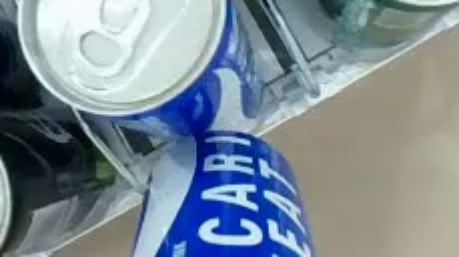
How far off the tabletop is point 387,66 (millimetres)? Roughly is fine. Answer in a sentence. Relative to the tabletop, the height of point 387,66 is 0 millimeters.
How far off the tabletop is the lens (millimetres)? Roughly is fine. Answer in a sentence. The camera is 312 millimeters above the tabletop.
